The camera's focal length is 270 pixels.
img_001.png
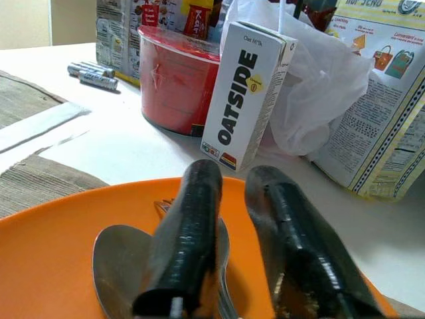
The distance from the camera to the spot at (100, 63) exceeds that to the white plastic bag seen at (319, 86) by 17.0 cm.
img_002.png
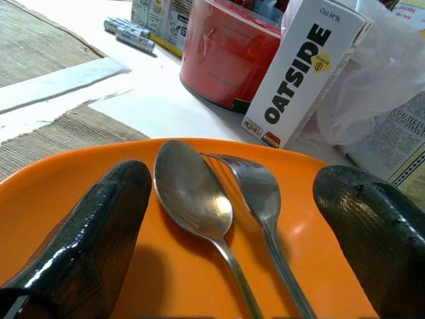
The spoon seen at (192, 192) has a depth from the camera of 13.0 cm.
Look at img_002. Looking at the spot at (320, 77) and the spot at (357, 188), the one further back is the spot at (320, 77).
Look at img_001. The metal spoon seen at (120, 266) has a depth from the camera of 12.1 cm.
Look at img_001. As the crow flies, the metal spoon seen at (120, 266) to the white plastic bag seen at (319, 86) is 18.9 cm.
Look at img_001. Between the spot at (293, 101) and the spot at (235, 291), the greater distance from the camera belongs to the spot at (293, 101).
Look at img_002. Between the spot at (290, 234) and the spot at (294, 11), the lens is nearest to the spot at (290, 234).
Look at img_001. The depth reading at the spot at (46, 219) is 13.0 cm.
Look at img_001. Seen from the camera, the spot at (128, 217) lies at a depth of 14.9 cm.
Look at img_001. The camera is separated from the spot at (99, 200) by 14.9 cm.
